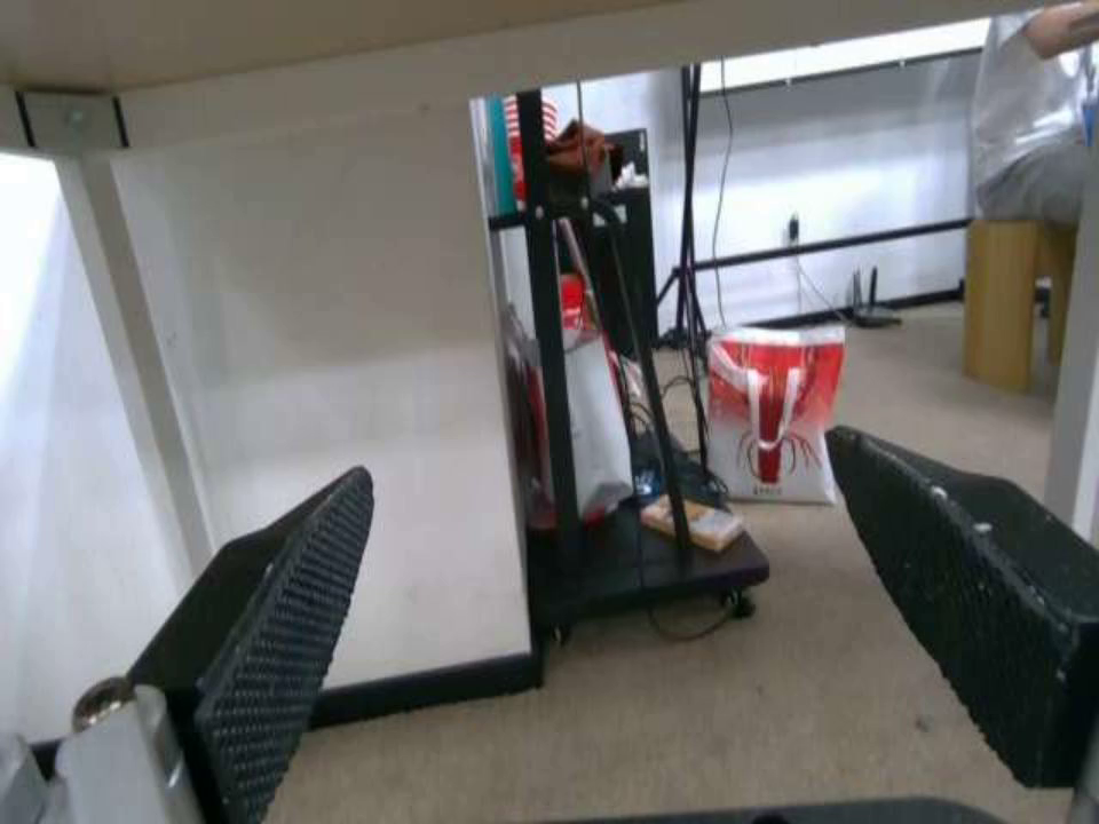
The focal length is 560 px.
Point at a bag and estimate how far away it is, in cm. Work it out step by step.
Position in the image: (773, 379)
Edges: (710, 414), (831, 414)
Span in pixels = 831 - 710 = 121 px
True span ~ 26.3 cm
Depth = focal length * true span / span in pixels = 560 * 26.3 / 121 = 121.7 cm
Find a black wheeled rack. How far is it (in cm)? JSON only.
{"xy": [590, 570], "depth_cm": 102.6}
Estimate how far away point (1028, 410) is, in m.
1.623
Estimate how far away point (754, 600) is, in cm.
103.2
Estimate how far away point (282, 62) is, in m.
0.587
